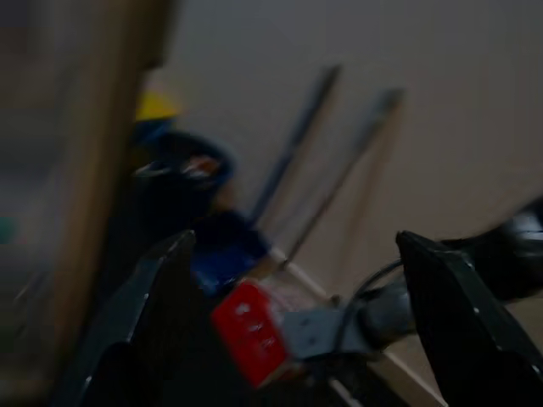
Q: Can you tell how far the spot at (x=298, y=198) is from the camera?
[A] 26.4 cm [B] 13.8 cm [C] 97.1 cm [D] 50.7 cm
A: [C] 97.1 cm
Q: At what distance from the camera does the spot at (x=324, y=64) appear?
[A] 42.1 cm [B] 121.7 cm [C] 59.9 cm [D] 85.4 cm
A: [D] 85.4 cm
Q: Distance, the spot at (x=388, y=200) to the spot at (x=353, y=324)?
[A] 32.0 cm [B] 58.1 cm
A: [B] 58.1 cm
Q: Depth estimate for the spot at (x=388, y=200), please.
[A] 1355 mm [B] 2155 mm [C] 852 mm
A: [C] 852 mm
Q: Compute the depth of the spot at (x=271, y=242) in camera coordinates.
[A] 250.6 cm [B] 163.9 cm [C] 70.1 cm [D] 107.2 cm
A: [D] 107.2 cm
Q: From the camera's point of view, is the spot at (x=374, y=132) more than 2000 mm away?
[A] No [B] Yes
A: [A] No
